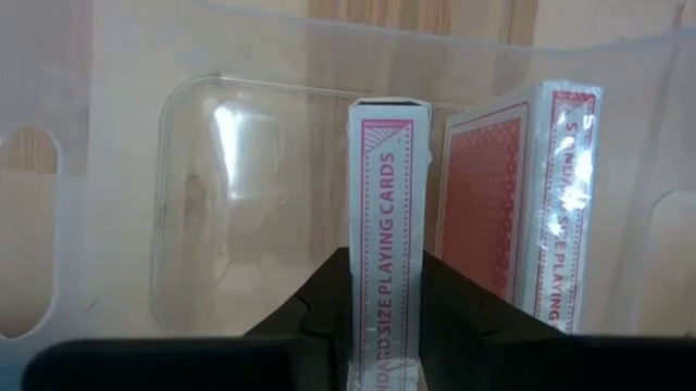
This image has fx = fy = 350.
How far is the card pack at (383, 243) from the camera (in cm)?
8.0
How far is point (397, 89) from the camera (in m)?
0.162
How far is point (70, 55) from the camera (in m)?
0.150
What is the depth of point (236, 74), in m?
0.156
